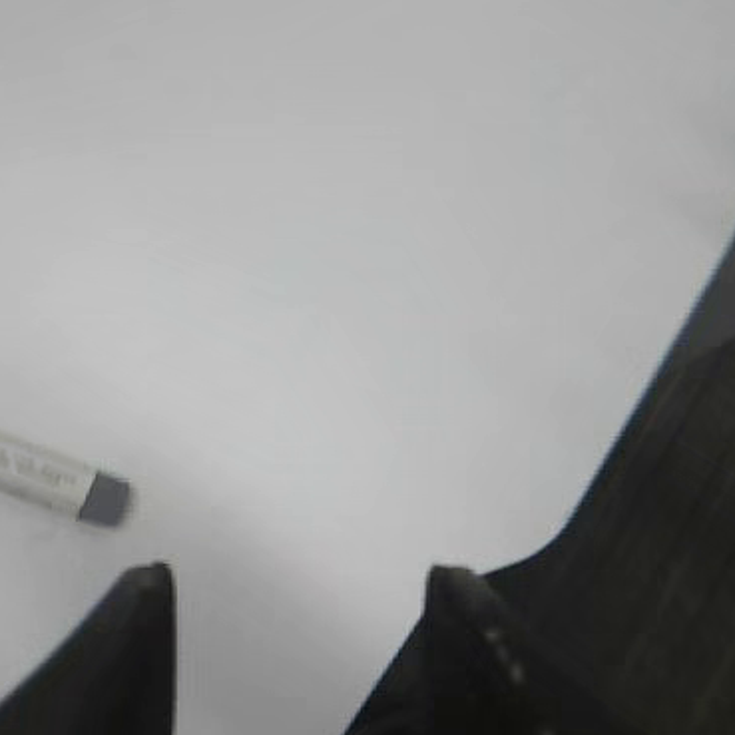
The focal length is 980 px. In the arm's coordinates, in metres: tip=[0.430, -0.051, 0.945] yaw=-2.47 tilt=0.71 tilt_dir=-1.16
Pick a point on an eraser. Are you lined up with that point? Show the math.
Eraser: pixel (26, 473)
Where the gripper would land if lowered vertically: (151, 680)
Gap right in the picture: about -0.040 m
Gap up in the picture: about 0.059 m
Picture right, in the arm's axes = (cos(yaw), sin(yaw)) = (cos(-2.47), sin(-2.47)) = (-0.783, -0.622)
Picture up, in the arm's axes = (-sin(yaw), cos(yaw)) = (0.622, -0.783)
Move = gap right * picture right + gap up * picture up = -0.040 * (-0.783, -0.622) + 0.059 * (0.622, -0.783) = (0.068, -0.021) m
Goal = tip + move = (0.430, -0.051) + (0.068, -0.021) = (0.498, -0.072) m
Length of the move = sqrt(0.068^2 + (-0.021)^2) = 0.071 m
Lined up (within 0.02 m)? 0.071 >= 0.02, so no
